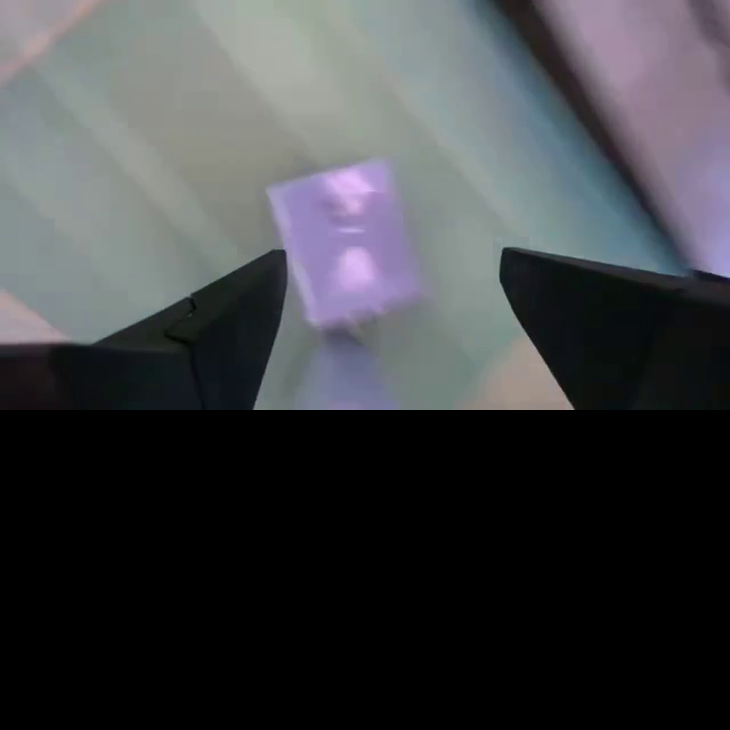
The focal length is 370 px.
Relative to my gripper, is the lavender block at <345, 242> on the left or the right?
left
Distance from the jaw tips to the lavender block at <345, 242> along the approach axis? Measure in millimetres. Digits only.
29
